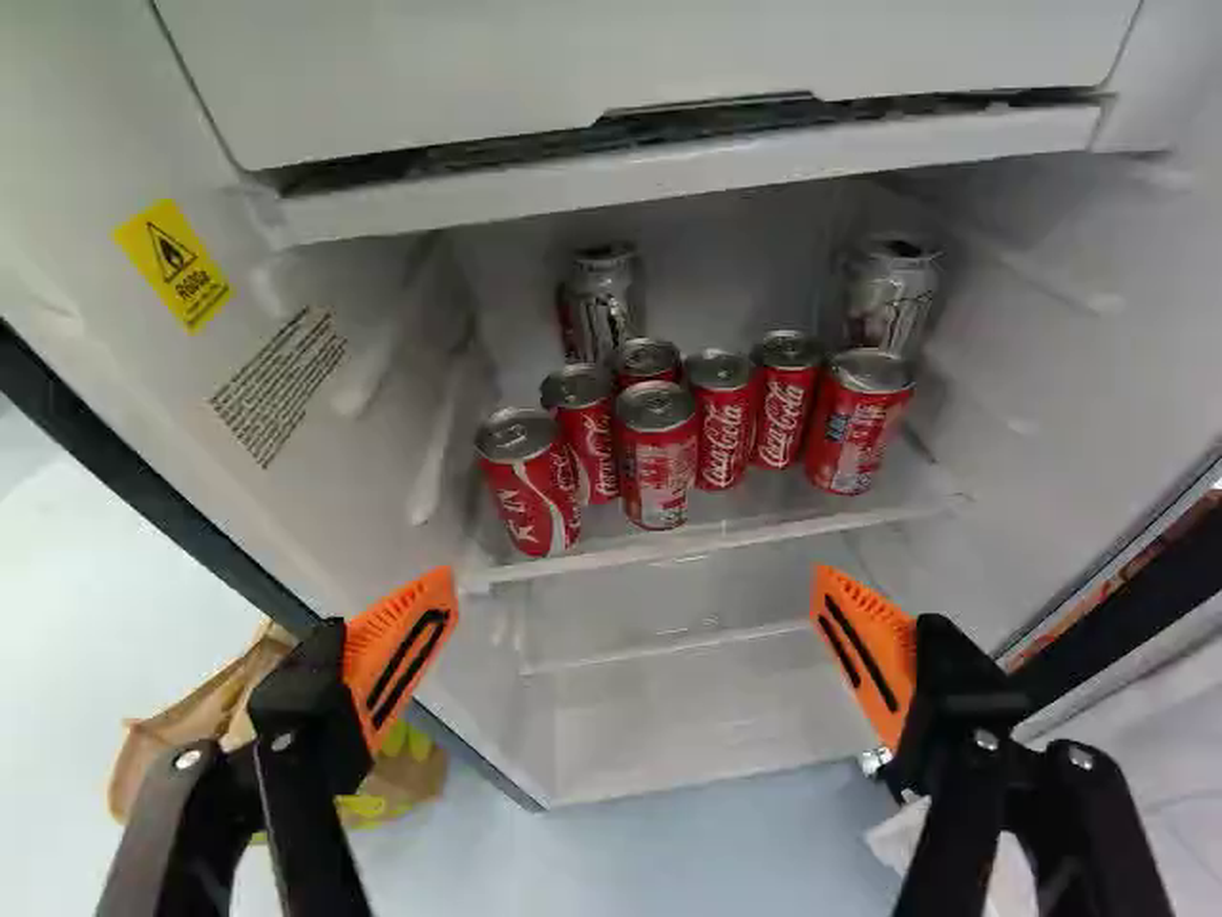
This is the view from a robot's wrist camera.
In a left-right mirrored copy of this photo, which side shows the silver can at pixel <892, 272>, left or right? Left.
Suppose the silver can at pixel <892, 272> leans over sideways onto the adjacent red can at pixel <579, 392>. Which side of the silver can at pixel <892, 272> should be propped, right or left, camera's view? Left.
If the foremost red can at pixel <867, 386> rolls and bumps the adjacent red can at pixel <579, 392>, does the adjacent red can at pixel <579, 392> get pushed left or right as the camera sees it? Left.
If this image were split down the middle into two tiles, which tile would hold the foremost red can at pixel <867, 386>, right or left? Right.
